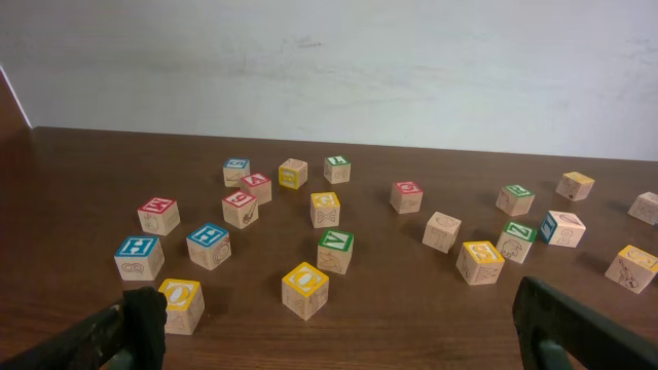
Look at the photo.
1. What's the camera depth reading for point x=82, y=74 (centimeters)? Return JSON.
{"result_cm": 57.7}
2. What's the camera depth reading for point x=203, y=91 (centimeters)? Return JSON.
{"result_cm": 59.0}
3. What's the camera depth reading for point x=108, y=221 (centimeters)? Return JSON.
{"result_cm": 39.3}
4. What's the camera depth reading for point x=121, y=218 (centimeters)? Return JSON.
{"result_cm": 40.0}
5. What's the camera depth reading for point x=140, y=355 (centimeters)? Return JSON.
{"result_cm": 8.8}
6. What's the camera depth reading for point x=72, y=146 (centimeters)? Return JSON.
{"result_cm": 56.1}
